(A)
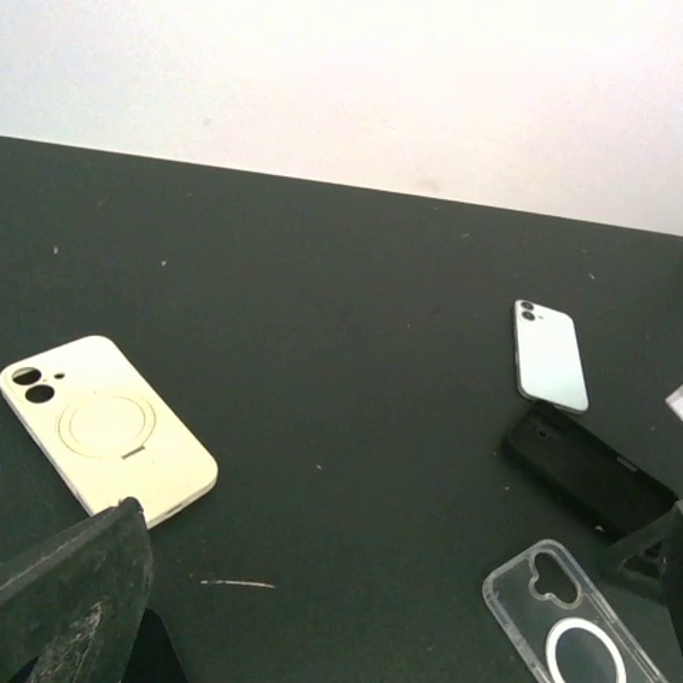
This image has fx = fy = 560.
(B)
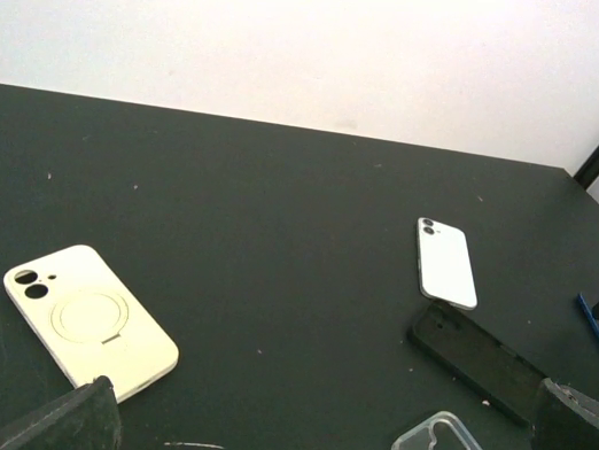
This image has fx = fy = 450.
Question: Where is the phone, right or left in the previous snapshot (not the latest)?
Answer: left

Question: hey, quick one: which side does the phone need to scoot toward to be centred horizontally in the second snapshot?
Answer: right

